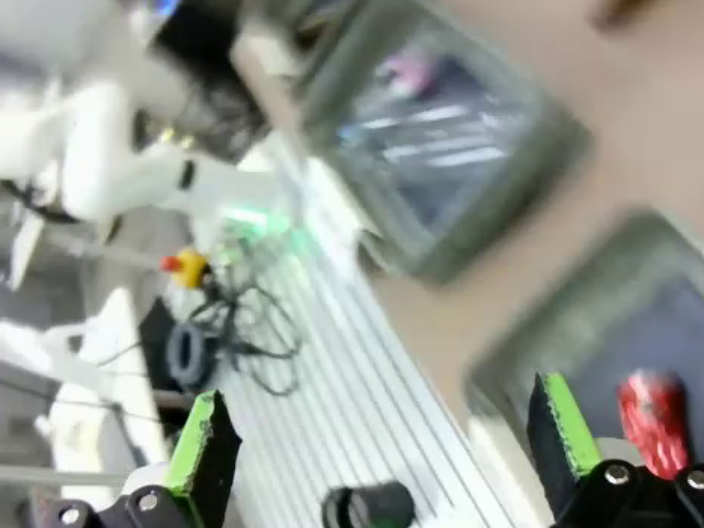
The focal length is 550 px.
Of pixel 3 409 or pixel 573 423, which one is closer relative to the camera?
pixel 573 423

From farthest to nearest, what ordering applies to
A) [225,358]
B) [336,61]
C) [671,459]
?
[225,358] → [336,61] → [671,459]

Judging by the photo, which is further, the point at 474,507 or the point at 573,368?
the point at 474,507

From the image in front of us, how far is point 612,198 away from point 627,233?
9.8cm

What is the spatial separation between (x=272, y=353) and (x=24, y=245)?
7.587ft

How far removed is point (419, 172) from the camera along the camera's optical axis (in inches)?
24.35

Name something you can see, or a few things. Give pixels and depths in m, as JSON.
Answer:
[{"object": "basket", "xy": [567, 332], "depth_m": 0.436}, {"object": "red can", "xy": [653, 417], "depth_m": 0.349}]

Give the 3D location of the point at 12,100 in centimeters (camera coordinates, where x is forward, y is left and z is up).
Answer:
(259.6, 192.6, 92.7)

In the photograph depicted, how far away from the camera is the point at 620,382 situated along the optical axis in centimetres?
41.2

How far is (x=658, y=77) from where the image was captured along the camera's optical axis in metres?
0.440

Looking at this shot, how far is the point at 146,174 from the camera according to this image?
882mm

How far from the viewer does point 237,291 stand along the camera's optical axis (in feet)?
3.473

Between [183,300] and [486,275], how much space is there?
853mm

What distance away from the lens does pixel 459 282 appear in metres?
0.556

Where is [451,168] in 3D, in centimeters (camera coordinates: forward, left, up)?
(58.7, -10.9, 10.5)

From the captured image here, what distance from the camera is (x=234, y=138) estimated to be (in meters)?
2.619

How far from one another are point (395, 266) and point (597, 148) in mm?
226

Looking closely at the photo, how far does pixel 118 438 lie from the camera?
3.420 ft
